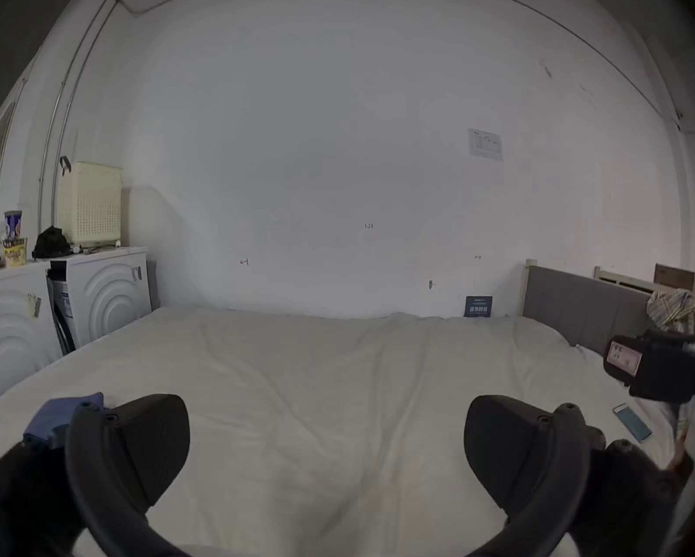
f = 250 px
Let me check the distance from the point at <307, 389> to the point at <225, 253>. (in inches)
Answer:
I get 36.9 inches.
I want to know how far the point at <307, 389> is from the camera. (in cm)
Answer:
Around 60.4 centimeters.
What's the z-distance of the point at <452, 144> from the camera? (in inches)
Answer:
Roughly 45.0 inches from the viewpoint.
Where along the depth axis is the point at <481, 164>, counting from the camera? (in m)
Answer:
About 1.160 meters from the camera.
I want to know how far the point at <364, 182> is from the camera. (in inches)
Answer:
Depth: 46.3 inches.
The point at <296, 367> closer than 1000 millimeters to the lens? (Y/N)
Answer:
Y
